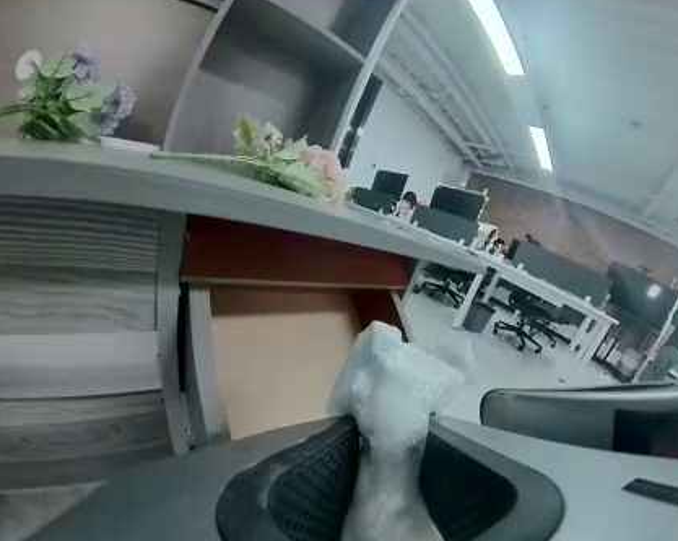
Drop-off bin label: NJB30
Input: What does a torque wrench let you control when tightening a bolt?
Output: How much torque is applied
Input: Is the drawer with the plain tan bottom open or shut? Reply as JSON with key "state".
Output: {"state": "open"}
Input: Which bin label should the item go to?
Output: It should go to the bin labelled NJB30.
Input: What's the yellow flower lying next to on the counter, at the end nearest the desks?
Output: That flower is pink, not yellow; it's near the shelf unit.
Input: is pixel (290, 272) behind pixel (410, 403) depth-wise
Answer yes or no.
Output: Yes.
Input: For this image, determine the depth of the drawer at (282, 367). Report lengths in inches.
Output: 8.1
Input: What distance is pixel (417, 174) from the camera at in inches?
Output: 171.8
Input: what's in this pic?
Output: A tilted view of an office from a gripper holding something in bubble wrap, with a grey wood-look cabinet, artificial-looking flowers on top, and desks with monitors behind.
